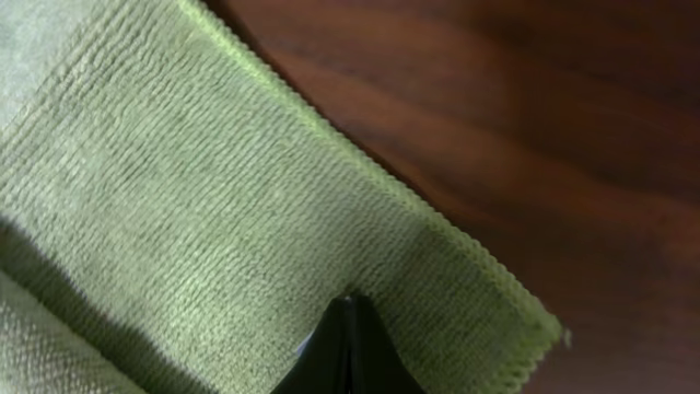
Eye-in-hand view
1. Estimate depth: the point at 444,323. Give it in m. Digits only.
0.097
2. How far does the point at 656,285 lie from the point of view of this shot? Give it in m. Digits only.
0.098
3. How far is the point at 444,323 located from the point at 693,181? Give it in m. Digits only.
0.080
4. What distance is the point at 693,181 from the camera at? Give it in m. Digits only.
0.098
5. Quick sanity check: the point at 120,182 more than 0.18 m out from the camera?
No.
